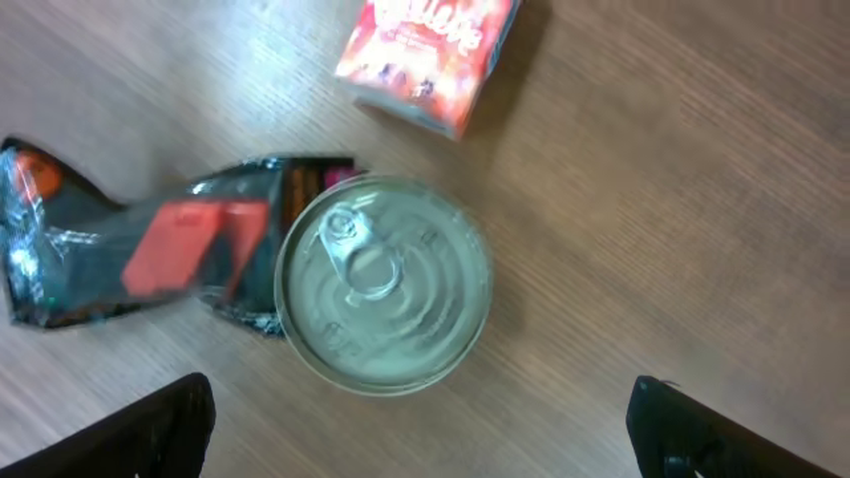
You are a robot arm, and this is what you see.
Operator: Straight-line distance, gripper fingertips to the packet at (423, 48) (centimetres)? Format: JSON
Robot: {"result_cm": 11.8}
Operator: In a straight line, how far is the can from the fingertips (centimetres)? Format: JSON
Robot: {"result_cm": 6.3}
